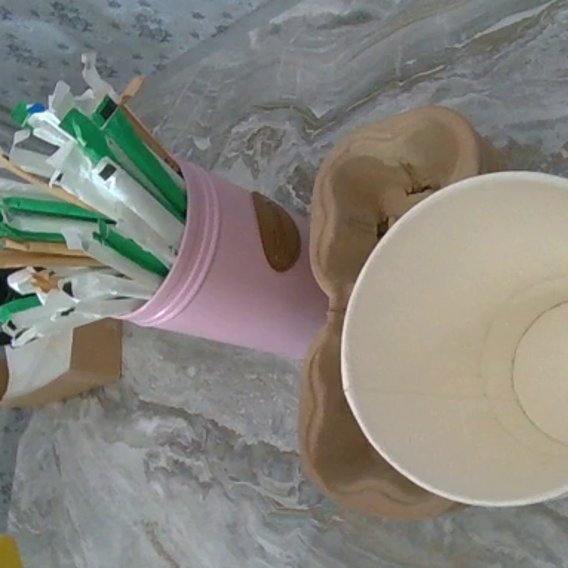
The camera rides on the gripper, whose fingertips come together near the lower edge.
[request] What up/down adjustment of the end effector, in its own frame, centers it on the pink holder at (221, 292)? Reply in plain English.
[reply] The up/down offset of the pink holder at (221, 292) from the tool axis, in the end effector's frame, is 0.049 meters down.
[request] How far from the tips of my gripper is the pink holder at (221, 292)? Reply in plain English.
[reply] The distance from the fingertips to the pink holder at (221, 292) is 0.260 meters.
